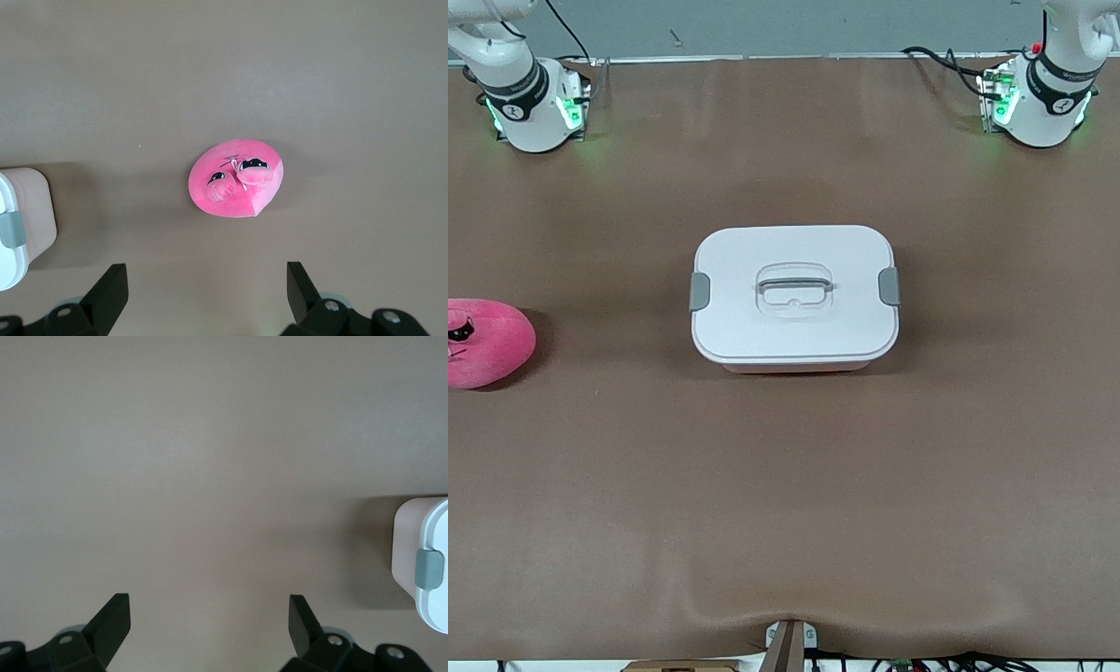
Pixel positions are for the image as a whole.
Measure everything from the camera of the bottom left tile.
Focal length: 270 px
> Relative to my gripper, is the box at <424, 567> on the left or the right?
right
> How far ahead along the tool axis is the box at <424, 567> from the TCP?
259 millimetres
